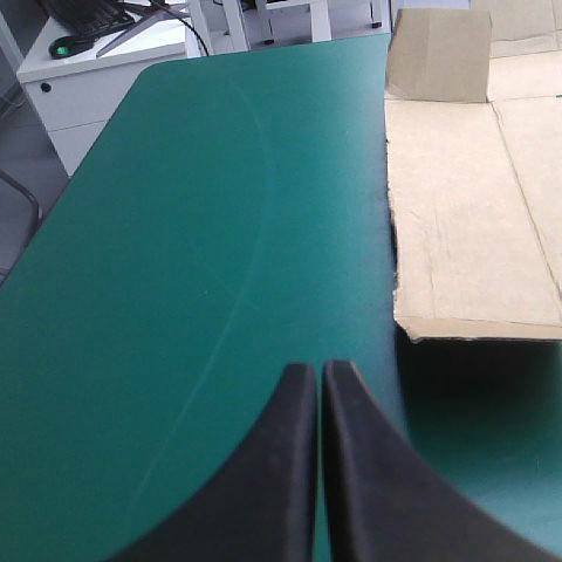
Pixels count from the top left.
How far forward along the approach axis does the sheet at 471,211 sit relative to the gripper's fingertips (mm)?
315
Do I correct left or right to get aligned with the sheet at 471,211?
right
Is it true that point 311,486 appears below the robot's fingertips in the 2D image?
yes
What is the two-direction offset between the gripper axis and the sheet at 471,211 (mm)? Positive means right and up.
[119, -53]
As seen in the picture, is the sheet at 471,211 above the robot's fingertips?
yes
